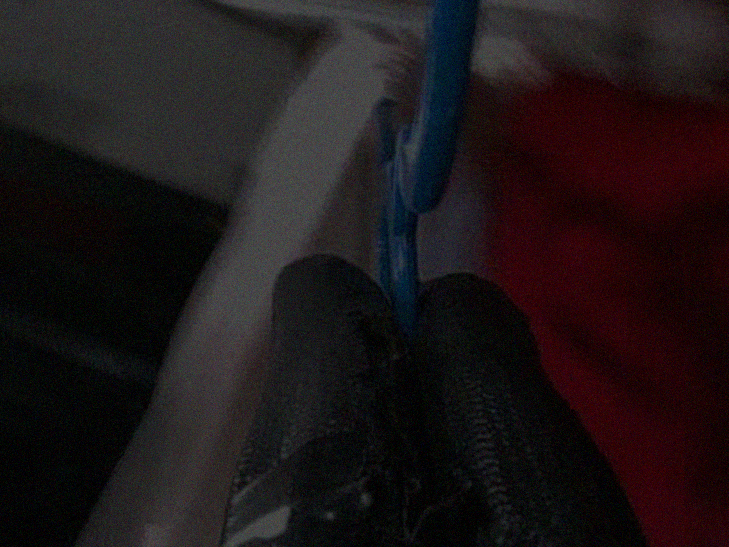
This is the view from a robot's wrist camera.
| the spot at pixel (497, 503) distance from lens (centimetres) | 6 |
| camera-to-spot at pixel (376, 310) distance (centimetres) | 8 |
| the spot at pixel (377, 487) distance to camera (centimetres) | 6 |
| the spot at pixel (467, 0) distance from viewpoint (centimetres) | 7 |
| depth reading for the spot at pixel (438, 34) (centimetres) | 7 |
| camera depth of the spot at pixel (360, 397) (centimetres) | 6 |
